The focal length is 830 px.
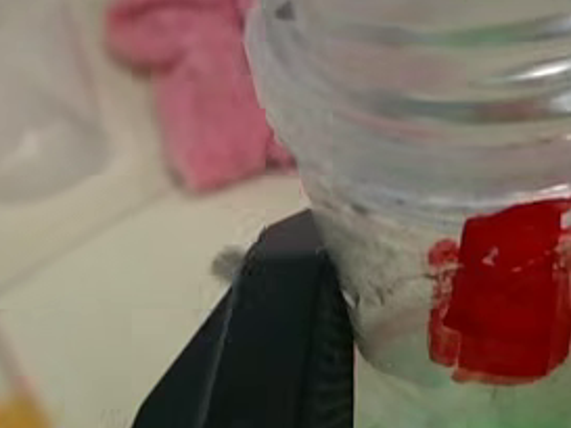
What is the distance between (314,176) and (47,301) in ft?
1.039

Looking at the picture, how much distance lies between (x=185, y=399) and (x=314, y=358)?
0.035 feet

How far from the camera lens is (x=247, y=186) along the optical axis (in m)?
0.398

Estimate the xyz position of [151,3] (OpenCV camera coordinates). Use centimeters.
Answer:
(-7.5, -12.0, 47.2)

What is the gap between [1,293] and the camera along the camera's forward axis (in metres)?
0.374

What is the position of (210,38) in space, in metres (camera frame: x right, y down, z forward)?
(-0.040, -0.095, 0.447)

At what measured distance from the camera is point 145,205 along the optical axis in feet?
1.320

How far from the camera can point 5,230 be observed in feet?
1.324

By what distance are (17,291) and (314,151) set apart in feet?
1.083

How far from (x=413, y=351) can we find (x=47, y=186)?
35.9cm

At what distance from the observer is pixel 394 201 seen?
65mm

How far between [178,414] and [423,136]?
0.093ft

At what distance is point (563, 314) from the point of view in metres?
0.069

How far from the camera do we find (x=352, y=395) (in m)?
0.083

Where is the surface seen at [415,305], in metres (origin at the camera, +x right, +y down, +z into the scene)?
(0.011, 0.008, 0.072)

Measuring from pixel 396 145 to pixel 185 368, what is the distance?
0.083 ft

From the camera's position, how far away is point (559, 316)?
0.225 feet

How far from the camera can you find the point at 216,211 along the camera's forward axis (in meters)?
0.391
